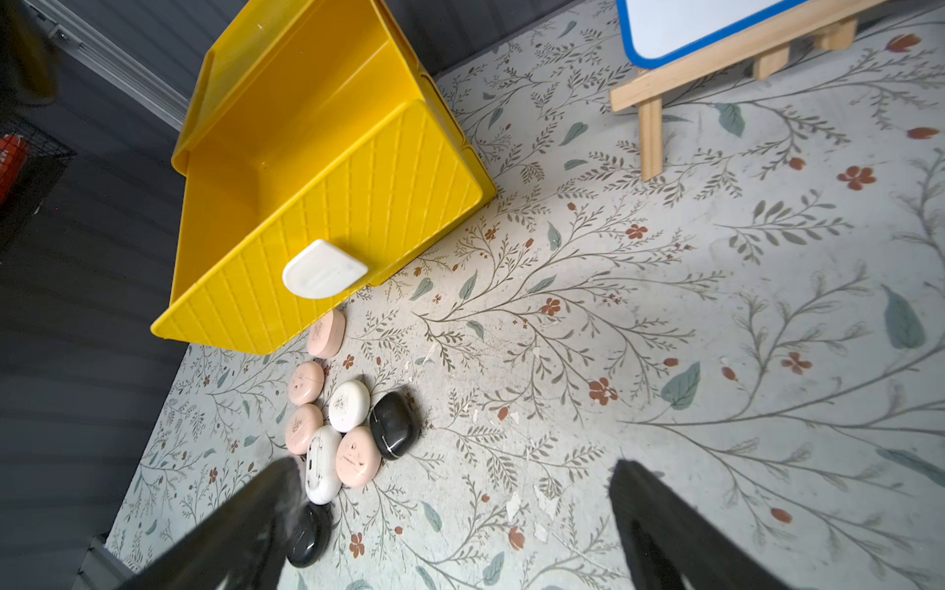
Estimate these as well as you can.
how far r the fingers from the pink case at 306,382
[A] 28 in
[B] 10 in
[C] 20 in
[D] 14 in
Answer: [D]
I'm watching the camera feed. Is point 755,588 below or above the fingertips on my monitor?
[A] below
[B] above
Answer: [A]
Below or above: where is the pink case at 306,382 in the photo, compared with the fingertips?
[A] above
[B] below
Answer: [A]
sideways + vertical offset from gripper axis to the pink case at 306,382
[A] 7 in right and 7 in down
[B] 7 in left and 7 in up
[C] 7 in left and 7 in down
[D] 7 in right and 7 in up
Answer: [C]
